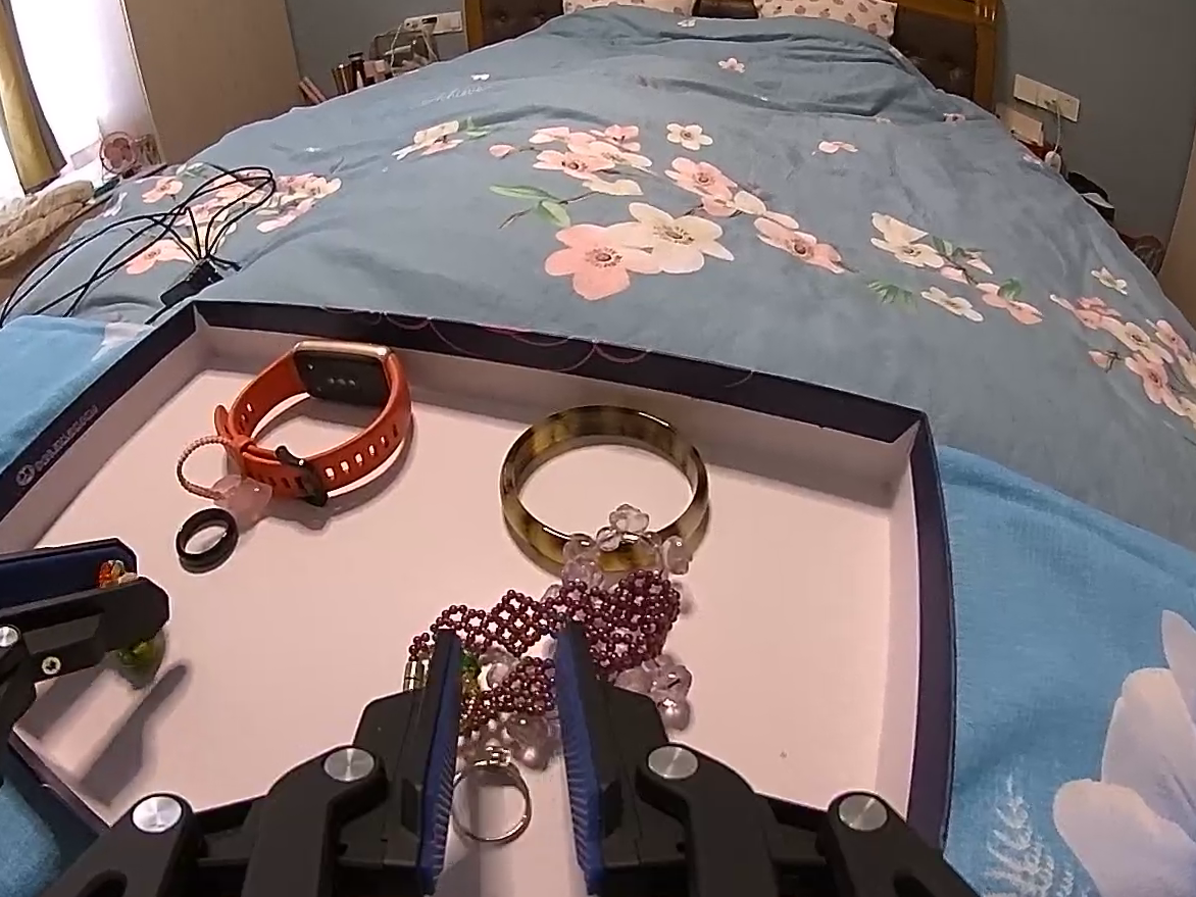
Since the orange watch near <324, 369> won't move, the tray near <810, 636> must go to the left in the image to meet it.
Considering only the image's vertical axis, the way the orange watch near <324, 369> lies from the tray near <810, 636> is up.
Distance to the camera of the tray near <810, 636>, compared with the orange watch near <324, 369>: closer.
